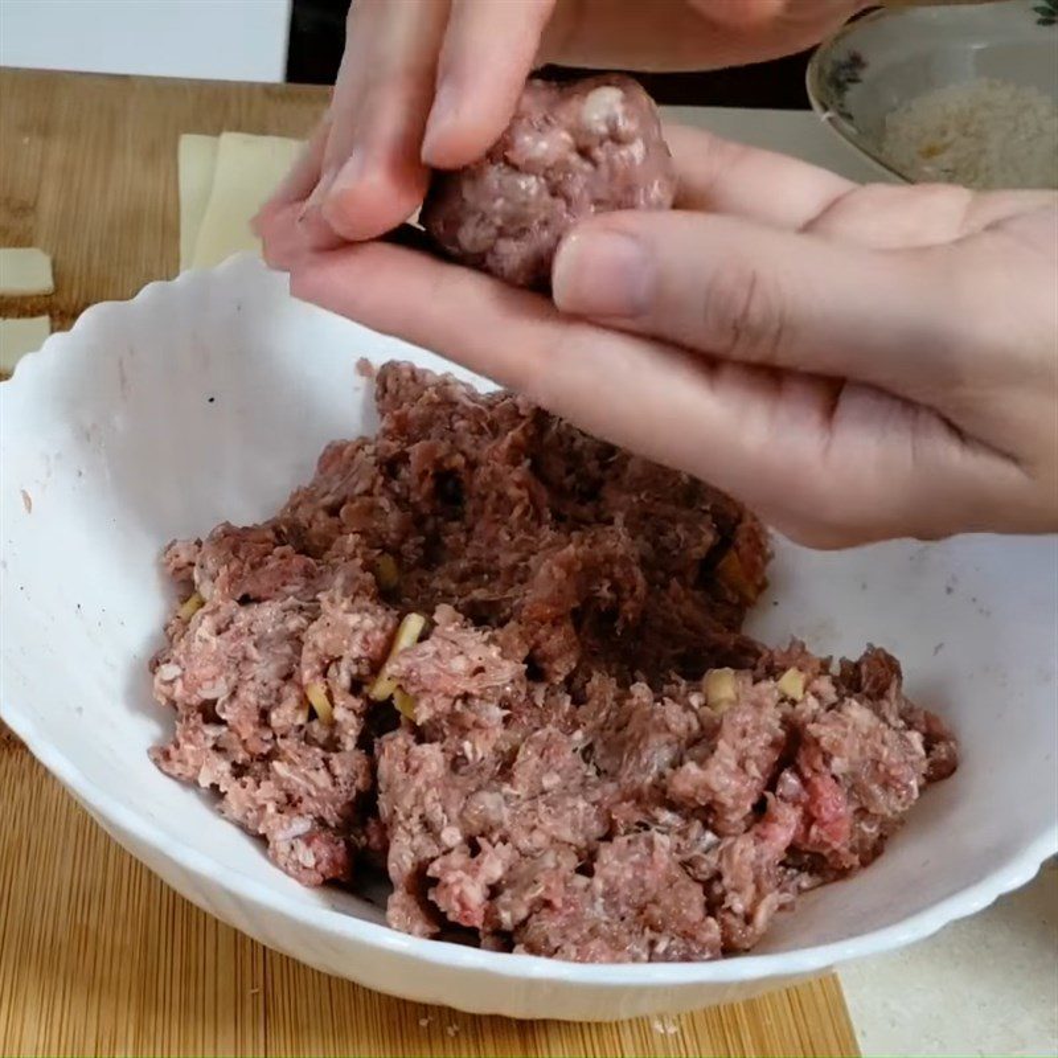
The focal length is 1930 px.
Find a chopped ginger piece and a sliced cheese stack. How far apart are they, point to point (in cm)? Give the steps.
Chopped ginger piece: at (398, 646), depth ≈ 33.0 cm
Sliced cheese stack: at (226, 192), depth ≈ 49.8 cm
Offset in the image plane ≈ 12.0 cm
Depth offset = 49.8 - 33.0 = 16.8 cm
Straight-line distance = √(offset in the image plane² + depth offset²) = √(12.0² + 16.8²) = 20.6 cm
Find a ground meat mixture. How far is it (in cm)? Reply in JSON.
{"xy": [529, 694], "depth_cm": 33.2}
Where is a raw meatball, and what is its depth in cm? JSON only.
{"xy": [552, 176], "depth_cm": 29.9}
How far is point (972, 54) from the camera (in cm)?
59.8
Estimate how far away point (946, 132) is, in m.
0.561
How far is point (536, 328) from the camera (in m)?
0.295
